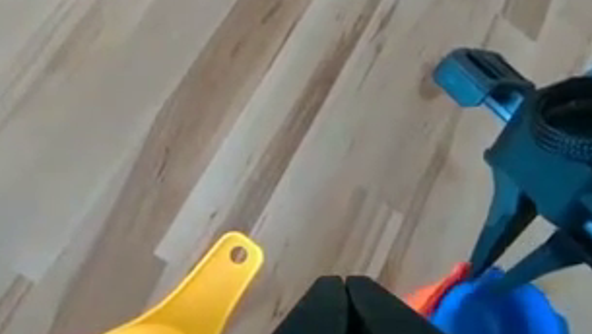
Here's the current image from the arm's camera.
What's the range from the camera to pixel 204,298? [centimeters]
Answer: 36.3
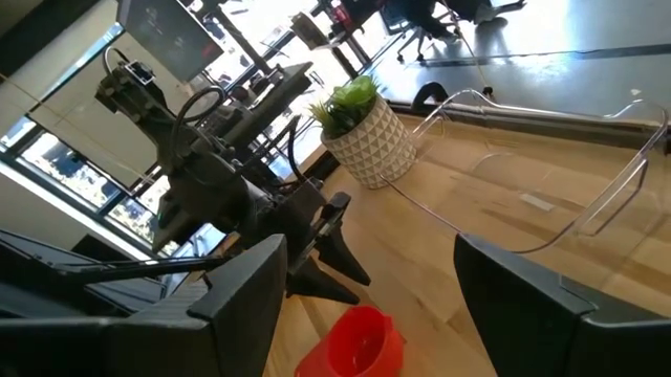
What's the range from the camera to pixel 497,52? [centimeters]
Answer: 250.7
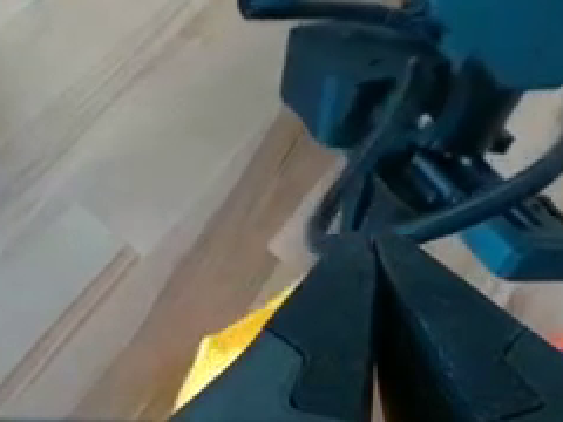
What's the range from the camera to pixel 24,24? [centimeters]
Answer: 39.3
